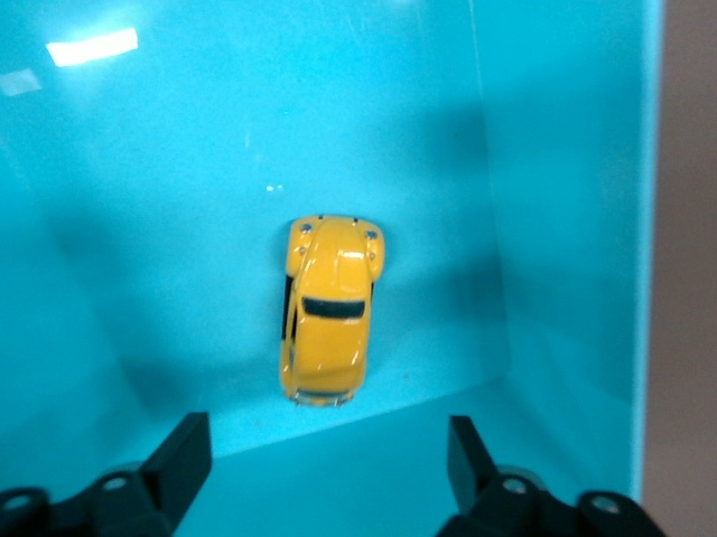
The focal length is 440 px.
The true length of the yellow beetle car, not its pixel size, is 0.102 m.
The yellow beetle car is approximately 0.042 m in width.
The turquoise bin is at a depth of 0.204 m.
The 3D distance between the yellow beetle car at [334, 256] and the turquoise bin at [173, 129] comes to 0.098 m.
